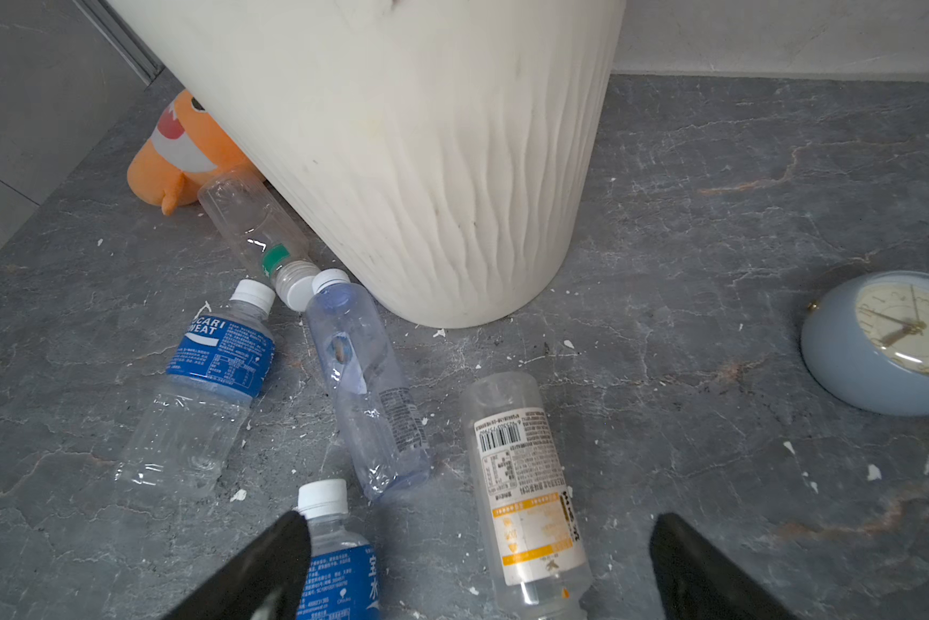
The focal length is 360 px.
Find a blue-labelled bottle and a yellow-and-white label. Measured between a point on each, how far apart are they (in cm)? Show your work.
Blue-labelled bottle: at (337, 562), depth ≈ 20.8 cm
Yellow-and-white label: at (524, 484), depth ≈ 20.7 cm
Offset across the image ≈ 11.6 cm
Depth offset = 20.8 − 20.7 = 0.1 cm
Total distance = √(offset across the image² + depth offset²) = √(11.6² + 0.1²) = 11.6 cm
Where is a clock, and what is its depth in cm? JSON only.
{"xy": [907, 339], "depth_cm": 21.9}
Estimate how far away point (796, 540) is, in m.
0.225
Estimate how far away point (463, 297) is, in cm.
26.8
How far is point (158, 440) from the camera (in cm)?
24.8
